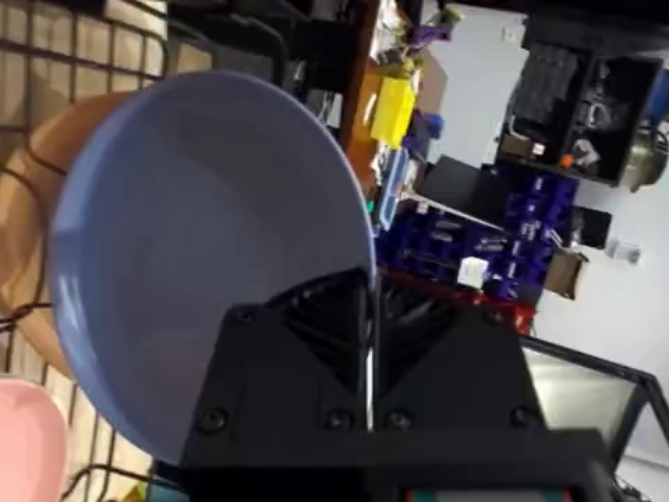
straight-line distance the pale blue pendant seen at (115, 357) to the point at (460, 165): can't see any pale blue pendant
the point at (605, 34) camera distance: 3.07m
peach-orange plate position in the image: (31, 229)
